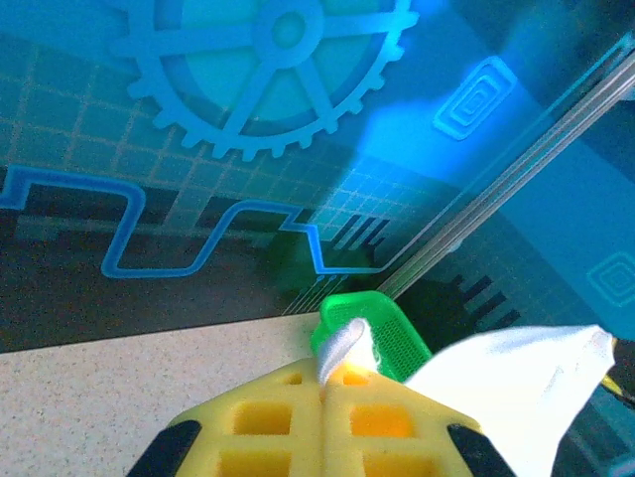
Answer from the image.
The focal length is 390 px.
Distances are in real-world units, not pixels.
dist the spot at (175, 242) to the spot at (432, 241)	59.6 cm
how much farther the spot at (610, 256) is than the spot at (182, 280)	12.6 cm
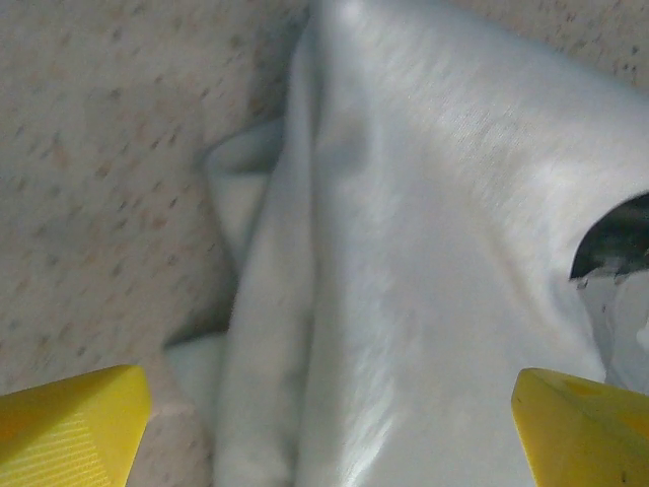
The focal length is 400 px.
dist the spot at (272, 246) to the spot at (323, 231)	1.6 cm
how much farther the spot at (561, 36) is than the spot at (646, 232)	2.3 cm
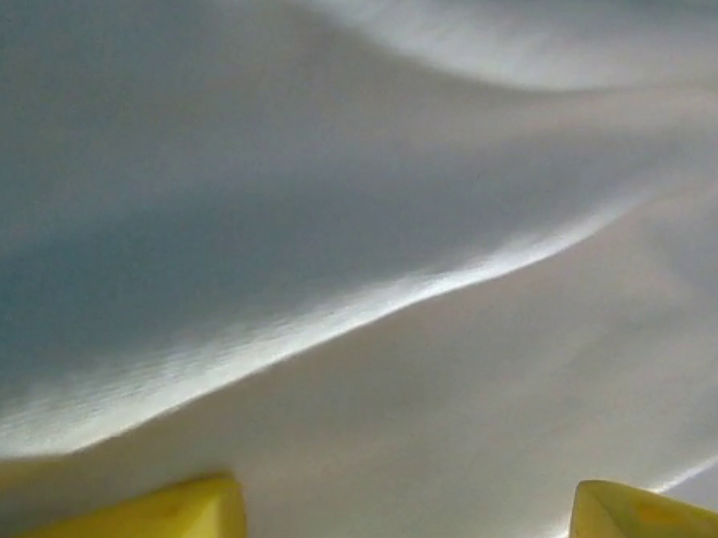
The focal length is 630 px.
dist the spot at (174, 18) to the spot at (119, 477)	6.2 cm
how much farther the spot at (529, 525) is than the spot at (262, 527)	3.5 cm
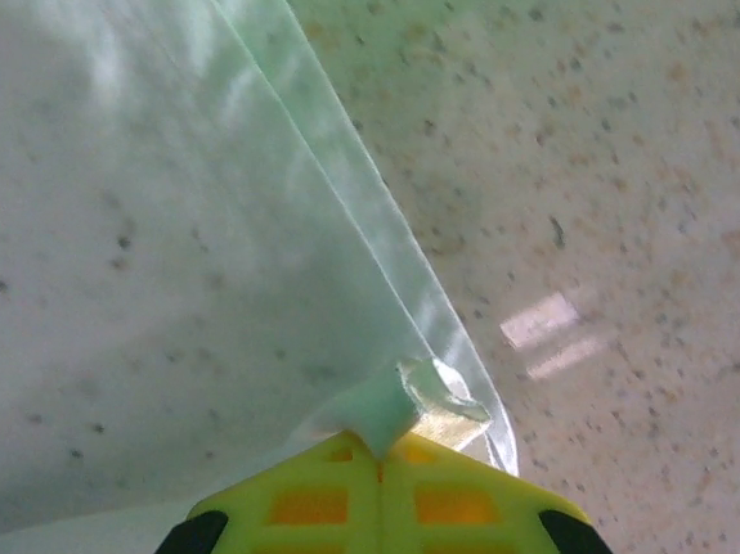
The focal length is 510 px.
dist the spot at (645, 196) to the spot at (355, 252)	7.1 cm
